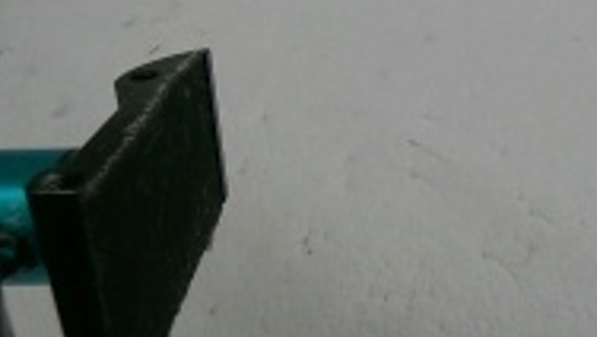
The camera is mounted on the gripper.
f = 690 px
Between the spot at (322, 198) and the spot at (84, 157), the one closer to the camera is the spot at (84, 157).
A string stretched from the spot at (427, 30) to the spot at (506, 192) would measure 64 millimetres.
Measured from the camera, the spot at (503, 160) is 187 millimetres away.
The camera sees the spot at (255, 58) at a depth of 212 millimetres.
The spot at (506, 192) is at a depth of 181 millimetres.
